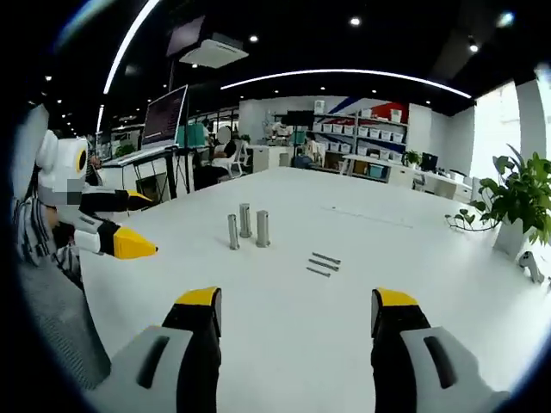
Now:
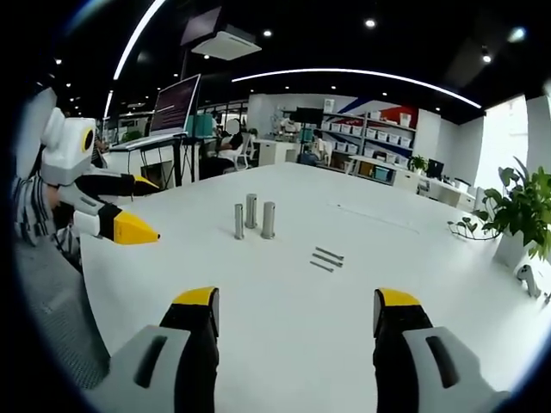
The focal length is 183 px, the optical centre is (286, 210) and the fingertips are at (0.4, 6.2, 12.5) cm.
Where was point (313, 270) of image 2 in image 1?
[309, 276]
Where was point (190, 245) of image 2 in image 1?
[187, 257]
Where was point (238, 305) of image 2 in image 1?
[237, 313]
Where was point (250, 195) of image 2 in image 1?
[243, 205]
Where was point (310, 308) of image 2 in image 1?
[308, 314]
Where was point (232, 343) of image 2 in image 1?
[234, 350]
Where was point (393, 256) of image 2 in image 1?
[389, 256]
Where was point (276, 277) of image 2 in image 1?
[273, 285]
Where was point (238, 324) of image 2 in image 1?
[238, 331]
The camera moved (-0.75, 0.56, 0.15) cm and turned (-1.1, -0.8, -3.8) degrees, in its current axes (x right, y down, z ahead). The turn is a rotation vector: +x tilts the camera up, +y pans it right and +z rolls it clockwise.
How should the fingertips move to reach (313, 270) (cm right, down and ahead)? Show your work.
Same point in image 1: (309, 276)
Lens distortion: small
Without the rotation = (309, 276) rotated by (1.1, 0.8, 3.8) degrees = (307, 274)
Shift in x = 307 − 313 = -6 px, too small to triangulate
Depth ≈ 25.5 cm
Right of the camera ≈ 3.9 cm
Down from the camera ≈ 8.8 cm
From the fingertips = (right, down, depth) − fingertips = (3.9, 8.8, 25.5) − (0.4, 6.2, 12.5) = (3.5, 2.6, 13.0) cm
Is that point where the fingertips would close? no
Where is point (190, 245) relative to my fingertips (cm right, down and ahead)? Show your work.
Same point in image 1: (187, 257)
Lens distortion: too large to triangulate
Depth ≈ 26.7 cm
Right of the camera ≈ -15.8 cm
Down from the camera ≈ 5.8 cm
From the fingertips = (right, down, depth) − fingertips = (-15.8, 5.8, 26.7) − (0.4, 6.2, 12.5) = (-16.2, -0.4, 14.2) cm
Is that point where the fingertips would close? no
